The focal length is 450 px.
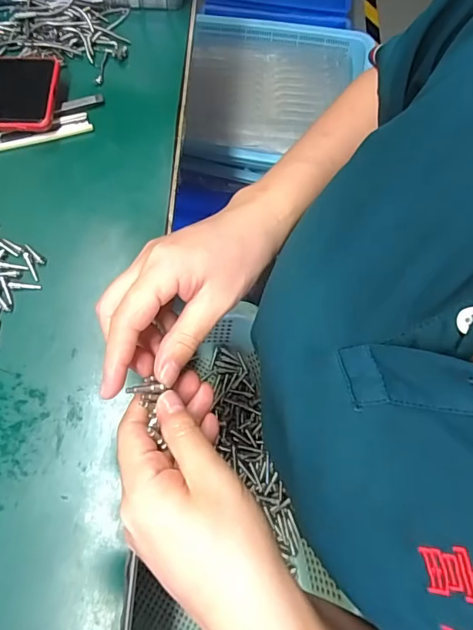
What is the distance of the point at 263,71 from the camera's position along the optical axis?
743mm

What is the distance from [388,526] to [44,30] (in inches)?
18.50

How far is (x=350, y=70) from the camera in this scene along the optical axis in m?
0.753

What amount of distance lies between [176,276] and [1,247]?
187 mm

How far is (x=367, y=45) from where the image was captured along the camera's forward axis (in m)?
0.747

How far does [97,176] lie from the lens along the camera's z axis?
367 millimetres

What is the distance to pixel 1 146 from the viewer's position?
0.363m

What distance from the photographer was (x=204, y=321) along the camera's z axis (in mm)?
259

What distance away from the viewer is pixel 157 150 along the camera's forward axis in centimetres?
38.2

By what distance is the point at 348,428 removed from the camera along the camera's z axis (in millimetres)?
209

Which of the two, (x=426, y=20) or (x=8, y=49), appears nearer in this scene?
(x=426, y=20)

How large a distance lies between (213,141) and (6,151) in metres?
0.418

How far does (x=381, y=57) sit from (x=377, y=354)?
25.2 cm

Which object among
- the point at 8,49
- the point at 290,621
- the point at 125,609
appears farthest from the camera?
the point at 8,49

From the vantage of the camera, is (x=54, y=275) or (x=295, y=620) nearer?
(x=295, y=620)

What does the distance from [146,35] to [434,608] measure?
0.487 meters

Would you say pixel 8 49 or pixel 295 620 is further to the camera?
pixel 8 49

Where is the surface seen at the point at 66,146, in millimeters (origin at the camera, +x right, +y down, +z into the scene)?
(-152, -152, 373)

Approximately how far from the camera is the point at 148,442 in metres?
0.236

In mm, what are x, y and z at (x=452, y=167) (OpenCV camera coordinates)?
(90, -63, 192)

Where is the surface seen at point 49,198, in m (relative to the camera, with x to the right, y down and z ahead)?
(-0.159, -0.100, 0.358)

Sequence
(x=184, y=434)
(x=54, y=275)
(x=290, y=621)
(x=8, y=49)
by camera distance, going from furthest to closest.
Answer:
(x=8, y=49) → (x=54, y=275) → (x=184, y=434) → (x=290, y=621)

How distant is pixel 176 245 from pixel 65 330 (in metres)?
0.141
